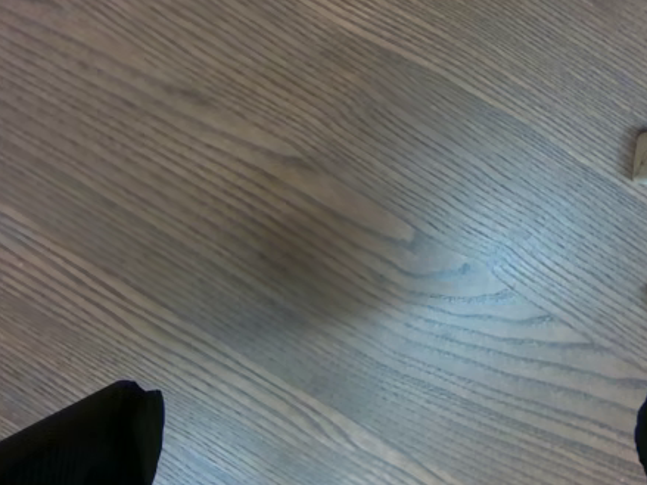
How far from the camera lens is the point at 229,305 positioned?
30.5 centimetres

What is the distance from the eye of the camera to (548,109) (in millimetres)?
277

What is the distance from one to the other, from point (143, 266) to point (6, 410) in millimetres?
127

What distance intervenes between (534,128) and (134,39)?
0.247m

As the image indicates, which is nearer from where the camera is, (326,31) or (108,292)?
(326,31)

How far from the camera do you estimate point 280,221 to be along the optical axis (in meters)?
0.298

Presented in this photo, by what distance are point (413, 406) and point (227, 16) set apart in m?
0.264

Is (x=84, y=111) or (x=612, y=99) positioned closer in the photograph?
(x=612, y=99)

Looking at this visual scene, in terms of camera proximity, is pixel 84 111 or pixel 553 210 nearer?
pixel 553 210

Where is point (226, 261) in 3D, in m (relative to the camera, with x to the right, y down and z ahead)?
(-0.058, 0.012, 0.303)

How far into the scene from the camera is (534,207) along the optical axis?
282 mm

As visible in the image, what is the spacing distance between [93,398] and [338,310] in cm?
21.3

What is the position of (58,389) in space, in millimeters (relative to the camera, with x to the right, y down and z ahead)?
(-164, 92, 319)

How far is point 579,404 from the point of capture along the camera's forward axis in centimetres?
28.5

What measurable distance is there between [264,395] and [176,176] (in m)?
0.146

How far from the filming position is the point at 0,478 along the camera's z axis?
0.070 m

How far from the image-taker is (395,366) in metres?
0.296

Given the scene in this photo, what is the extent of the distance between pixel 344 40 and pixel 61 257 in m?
0.218

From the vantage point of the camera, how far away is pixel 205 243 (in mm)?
304

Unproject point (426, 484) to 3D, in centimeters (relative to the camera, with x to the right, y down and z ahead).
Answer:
(6.6, 15.5, 29.9)

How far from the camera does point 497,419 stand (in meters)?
0.292
